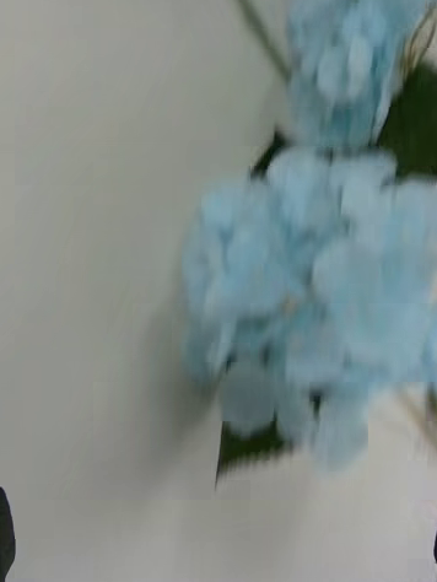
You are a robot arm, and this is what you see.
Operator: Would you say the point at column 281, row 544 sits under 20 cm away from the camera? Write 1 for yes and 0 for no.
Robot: 0
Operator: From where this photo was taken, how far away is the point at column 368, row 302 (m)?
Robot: 0.207 m
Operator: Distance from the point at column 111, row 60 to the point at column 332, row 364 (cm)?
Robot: 21.1 cm
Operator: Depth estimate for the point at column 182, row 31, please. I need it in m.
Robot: 0.298 m
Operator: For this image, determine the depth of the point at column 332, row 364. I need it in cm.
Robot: 20.9 cm
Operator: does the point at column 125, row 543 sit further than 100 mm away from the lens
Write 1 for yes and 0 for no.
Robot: 1
